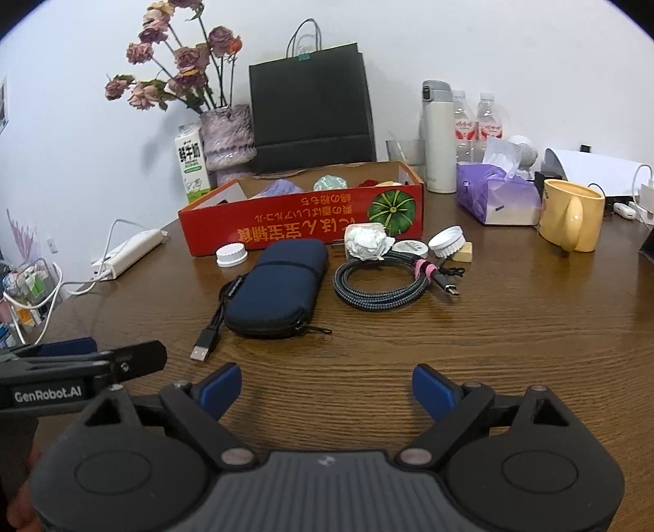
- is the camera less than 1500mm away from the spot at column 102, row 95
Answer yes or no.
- Yes.
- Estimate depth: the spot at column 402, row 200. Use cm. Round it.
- 34cm.
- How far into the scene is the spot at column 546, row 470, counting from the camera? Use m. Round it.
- 0.04m.
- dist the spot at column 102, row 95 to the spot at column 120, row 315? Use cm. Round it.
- 95cm.
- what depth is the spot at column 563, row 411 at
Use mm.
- 65mm.
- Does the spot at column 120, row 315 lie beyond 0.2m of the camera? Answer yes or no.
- Yes.
